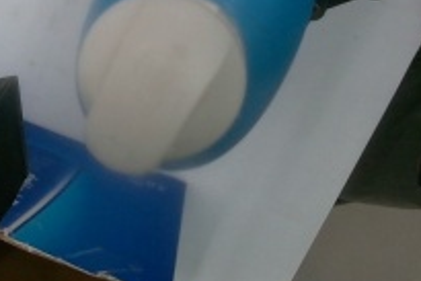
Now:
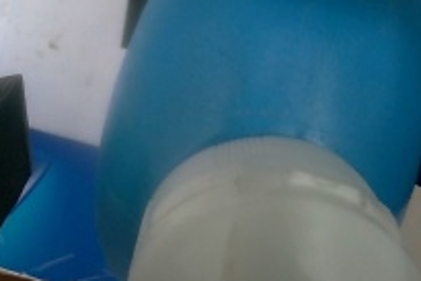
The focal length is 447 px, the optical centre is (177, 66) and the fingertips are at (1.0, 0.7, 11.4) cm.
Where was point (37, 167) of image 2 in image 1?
[69, 169]
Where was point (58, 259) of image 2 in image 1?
[89, 250]
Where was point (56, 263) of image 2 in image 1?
[88, 253]
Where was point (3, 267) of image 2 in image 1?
[41, 250]
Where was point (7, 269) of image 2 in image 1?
[45, 253]
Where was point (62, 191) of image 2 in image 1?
[92, 193]
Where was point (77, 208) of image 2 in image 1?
[105, 209]
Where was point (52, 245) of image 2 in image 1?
[84, 236]
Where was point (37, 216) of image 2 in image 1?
[71, 211]
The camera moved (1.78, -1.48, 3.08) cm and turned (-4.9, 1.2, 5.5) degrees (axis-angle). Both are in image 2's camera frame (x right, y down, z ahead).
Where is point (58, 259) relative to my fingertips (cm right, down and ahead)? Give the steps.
Match in image 1: (89, 250)
Lens distortion: small
Without the rotation = (89, 250) rotated by (4.9, -1.2, -5.5) degrees = (98, 215)
Shift in y = 215 - 259 = -44 px
Pixels from centre = 215 - 66 = 149 px
Depth = (focal length × move down - pixels from centre × move ahead) / shift = (447 × (-1.48) - 149 × 3.08) / (-44) = (-661.56 - 458.92) / (-44) = -1120.48 / (-44) = 25.5 cm
Right of the camera = (x - centre x) × depth / focal length = (58 - 177) × 25.5 / 447 = -6.8 cm
Down from the camera = (y - centre y) × depth / focal length = (259 - 66) × 25.5 / 447 = 11.0 cm
Offset = (right, down, depth) - fingertips = (-6.8, 11.0, 25.5) - (1.0, 0.7, 11.4) = (-7.8, 10.3, 14.1) cm
Would the fingertips close on that exact spot? no
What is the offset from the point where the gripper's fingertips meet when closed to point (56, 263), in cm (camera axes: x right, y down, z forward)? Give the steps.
Match in image 1: (88, 253)
Lens distortion: small
Without the rotation = (88, 253) rotated by (4.9, -1.2, -5.5) degrees = (97, 218)
Shift in y = 218 - 263 = -45 px
Pixels from centre = 218 - 66 = 152 px
Depth = (focal length × move down - pixels from centre × move ahead) / shift = (447 × (-1.48) - 152 × 3.08) / (-45) = (-661.56 - 468.16) / (-45) = -1129.72 / (-45) = 25.1 cm
Right of the camera = (x - centre x) × depth / focal length = (56 - 177) × 25.1 / 447 = -6.8 cm
Down from the camera = (y - centre y) × depth / focal length = (263 - 66) × 25.1 / 447 = 11.1 cm
Offset = (right, down, depth) - fingertips = (-6.8, 11.1, 25.1) - (1.0, 0.7, 11.4) = (-7.8, 10.4, 13.7) cm
Would the fingertips close on that exact spot? no
